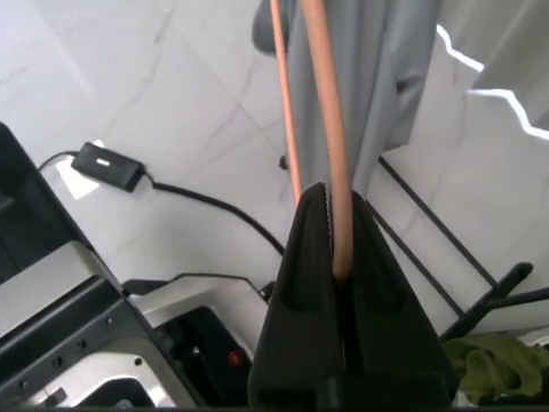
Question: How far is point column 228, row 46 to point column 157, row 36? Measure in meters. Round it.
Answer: 0.29 m

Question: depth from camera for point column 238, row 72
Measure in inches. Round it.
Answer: 55 in

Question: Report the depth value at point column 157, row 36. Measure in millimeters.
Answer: 1488 mm

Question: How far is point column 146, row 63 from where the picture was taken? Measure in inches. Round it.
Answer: 57 in

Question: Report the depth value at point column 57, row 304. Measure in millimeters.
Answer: 402 mm

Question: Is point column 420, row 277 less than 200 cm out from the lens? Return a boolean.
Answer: true

